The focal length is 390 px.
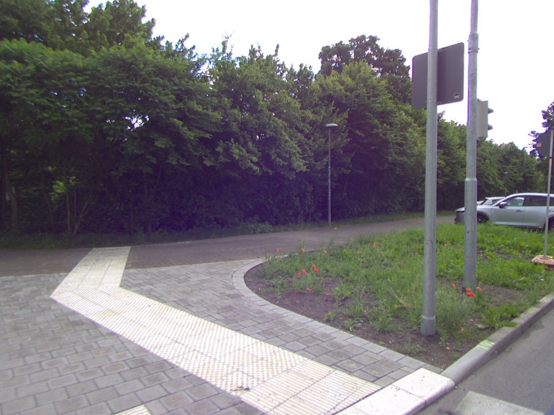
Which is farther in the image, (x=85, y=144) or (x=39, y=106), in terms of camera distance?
(x=85, y=144)

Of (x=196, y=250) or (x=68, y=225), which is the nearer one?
(x=196, y=250)

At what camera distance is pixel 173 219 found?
42.1 feet

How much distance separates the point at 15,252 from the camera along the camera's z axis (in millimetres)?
9132

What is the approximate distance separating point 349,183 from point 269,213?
7.48 m

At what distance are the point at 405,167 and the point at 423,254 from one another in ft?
51.4

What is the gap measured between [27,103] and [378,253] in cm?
847

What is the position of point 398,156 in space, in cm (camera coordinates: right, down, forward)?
(567, -229, 1800)

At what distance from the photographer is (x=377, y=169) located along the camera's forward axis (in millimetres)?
19591

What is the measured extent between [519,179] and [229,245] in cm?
4634

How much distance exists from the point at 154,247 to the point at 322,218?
1157 centimetres

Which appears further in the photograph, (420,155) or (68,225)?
(420,155)

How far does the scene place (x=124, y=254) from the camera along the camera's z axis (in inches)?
335

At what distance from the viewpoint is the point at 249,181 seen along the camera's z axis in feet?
45.5

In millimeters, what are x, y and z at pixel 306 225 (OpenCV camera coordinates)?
(1144, 681, 15111)

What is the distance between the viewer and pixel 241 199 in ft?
46.0

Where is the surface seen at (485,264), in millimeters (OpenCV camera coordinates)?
(4276, 1118, 8020)

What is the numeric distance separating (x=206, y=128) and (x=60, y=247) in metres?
4.86

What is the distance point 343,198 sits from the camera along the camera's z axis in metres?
20.0

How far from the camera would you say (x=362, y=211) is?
22.9 m

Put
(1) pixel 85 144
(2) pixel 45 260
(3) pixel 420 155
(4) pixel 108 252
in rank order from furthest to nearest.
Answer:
(3) pixel 420 155 → (1) pixel 85 144 → (4) pixel 108 252 → (2) pixel 45 260

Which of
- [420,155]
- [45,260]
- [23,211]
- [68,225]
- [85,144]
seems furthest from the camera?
[420,155]

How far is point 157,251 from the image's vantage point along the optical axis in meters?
8.77
